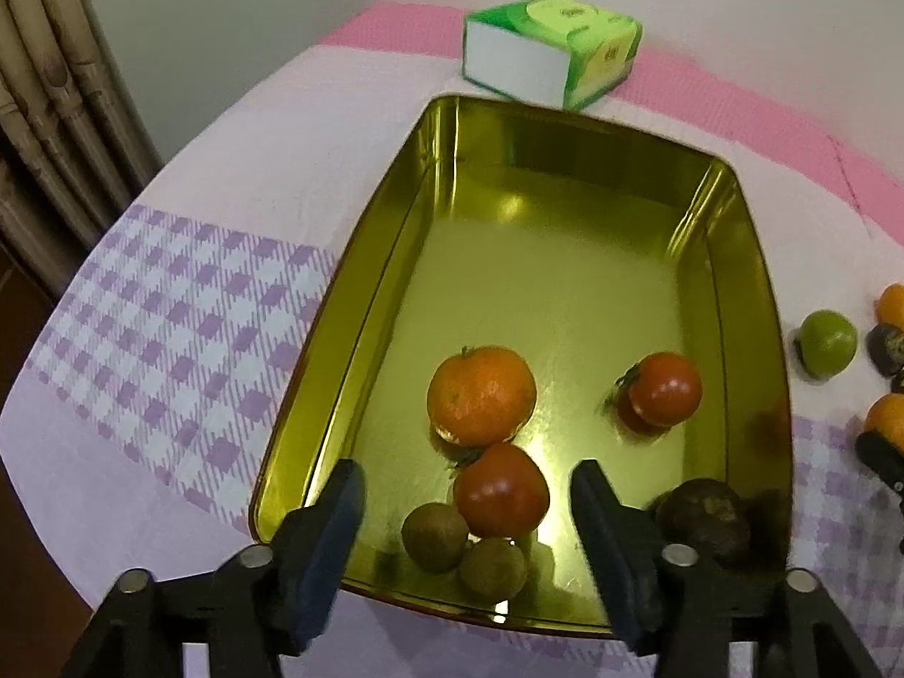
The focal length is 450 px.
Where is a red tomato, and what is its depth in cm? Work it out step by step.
Location: (502, 490)
Opposite edges: (468, 524), (537, 466)
Apparent size = √((537 - 468)² + (524 - 466)²) = 90 px
Real size ≈ 3.1 cm
Depth = focal length · real size / apparent size = 450 · 3.1 / 90 = 15.5 cm
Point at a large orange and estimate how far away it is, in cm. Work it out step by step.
Location: (482, 397)
Opposite edges: (426, 406), (537, 388)
Apparent size = √((537 - 426)² + (406 - 388)²) = 112 px
Real size ≈ 4.0 cm
Depth = focal length · real size / apparent size = 450 · 4.0 / 112 = 16.1 cm
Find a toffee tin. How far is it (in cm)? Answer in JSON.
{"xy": [702, 240], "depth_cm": 23.7}
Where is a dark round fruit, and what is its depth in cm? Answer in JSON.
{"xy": [706, 518], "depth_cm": 13.9}
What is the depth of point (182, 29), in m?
0.487
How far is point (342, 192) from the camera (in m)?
0.243
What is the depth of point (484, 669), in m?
0.136
